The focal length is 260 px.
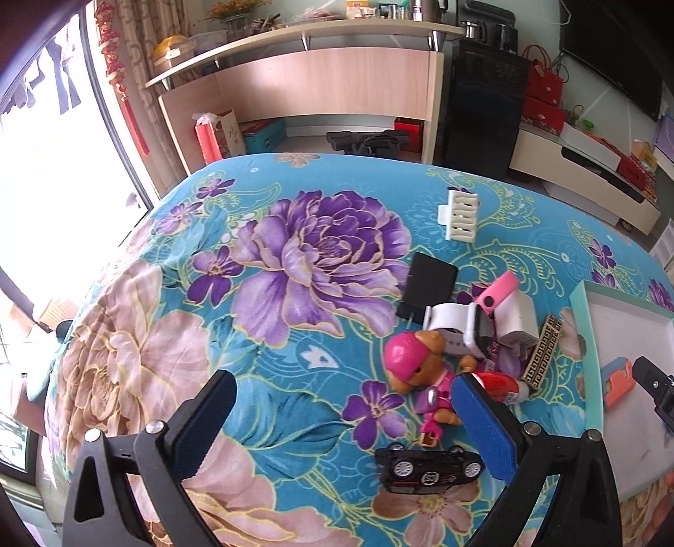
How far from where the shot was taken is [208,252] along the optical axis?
0.848 feet

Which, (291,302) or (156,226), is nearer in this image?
(291,302)

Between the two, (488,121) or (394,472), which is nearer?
(394,472)

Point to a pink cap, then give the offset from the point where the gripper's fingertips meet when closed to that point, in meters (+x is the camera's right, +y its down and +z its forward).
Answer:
[415, 362], offset (0.046, 0.006, 0.024)

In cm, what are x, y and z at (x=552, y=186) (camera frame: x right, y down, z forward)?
(119.0, -62.9, 100.4)

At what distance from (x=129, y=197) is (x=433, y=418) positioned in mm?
2057

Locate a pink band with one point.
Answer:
(497,288)

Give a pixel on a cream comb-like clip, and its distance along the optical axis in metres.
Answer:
[459, 215], 0.226 metres

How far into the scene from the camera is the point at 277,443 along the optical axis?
0.511 feet

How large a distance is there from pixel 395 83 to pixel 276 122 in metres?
0.769

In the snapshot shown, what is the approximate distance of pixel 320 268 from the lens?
0.245 metres

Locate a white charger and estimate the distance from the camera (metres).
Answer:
(520, 320), 0.168 metres

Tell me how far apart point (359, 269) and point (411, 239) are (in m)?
0.068

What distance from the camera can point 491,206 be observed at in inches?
11.08

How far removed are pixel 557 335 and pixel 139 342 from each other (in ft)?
1.329

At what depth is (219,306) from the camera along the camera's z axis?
0.742 ft

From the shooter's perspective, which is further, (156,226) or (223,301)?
(156,226)

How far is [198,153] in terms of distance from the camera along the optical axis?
1098mm

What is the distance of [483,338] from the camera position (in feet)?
0.516

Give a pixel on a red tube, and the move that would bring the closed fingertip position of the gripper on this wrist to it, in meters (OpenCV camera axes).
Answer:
(501, 385), offset (0.103, 0.022, 0.006)

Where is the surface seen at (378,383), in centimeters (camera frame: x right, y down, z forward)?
(2.6, 6.3, 17.9)

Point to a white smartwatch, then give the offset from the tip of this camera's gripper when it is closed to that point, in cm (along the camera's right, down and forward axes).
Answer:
[459,333], offset (7.9, -1.0, 3.0)

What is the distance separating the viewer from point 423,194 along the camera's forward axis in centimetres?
29.9
